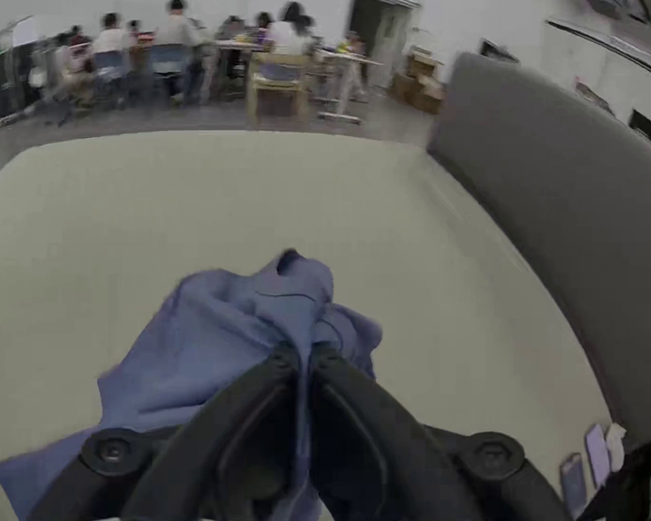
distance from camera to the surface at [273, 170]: 31.3 inches
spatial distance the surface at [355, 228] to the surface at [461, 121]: 27.3 inches
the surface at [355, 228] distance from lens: 26.0 inches
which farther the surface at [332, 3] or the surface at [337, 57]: The surface at [332, 3]
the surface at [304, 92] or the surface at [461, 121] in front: The surface at [461, 121]
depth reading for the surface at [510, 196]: 28.5 inches
